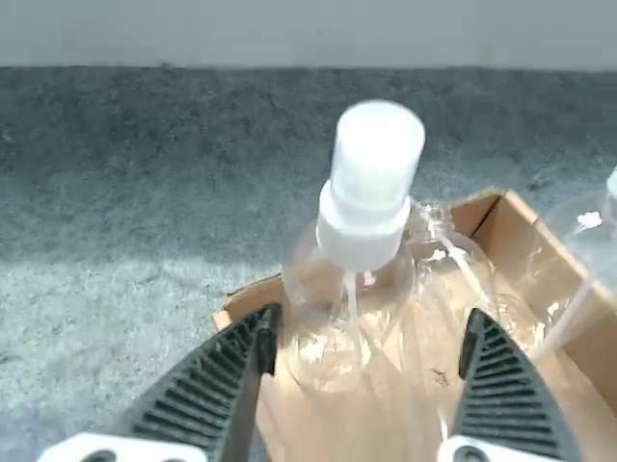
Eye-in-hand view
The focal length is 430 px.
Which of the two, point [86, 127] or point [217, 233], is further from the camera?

point [86, 127]

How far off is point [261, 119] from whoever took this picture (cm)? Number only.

29.5

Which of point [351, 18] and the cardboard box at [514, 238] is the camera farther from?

point [351, 18]

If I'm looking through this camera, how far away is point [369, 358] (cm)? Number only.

20.6

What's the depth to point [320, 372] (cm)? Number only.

20.1

